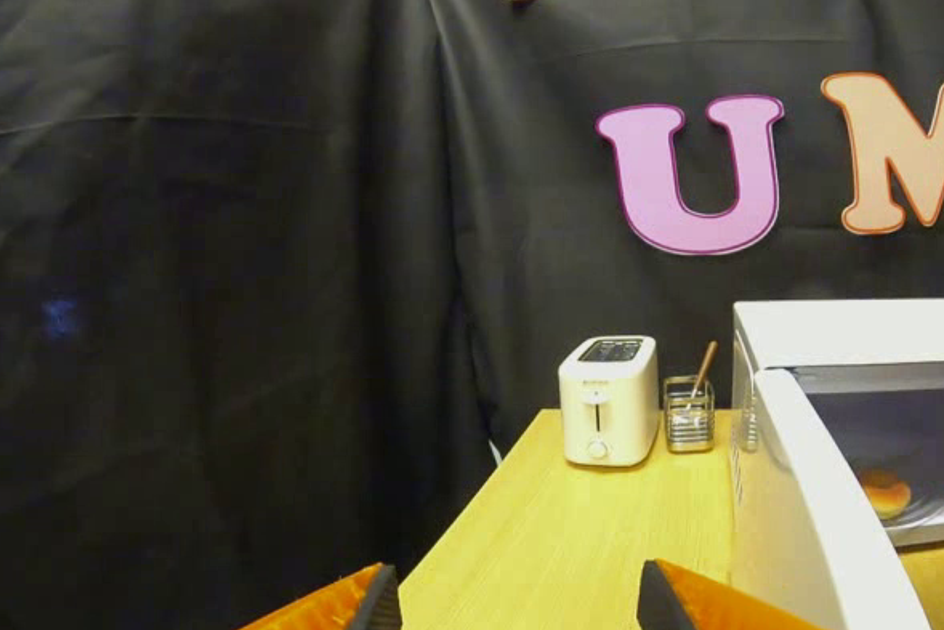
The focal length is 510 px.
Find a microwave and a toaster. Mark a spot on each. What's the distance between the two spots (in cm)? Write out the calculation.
Microwave: at (858, 369), depth: about 34.5 cm
Toaster: at (609, 369), depth: about 66.6 cm
Difference across the image: about 15.0 cm
Depth difference = 66.6 - 34.5 = 32.1 cm
Straight-line distance = sqrt(difference across the image^2 + depth difference^2) = sqrt(15.0^2 + 32.1^2) = 35.4 cm
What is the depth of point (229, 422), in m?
0.52
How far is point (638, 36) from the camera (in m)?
0.74
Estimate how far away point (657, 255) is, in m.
0.86
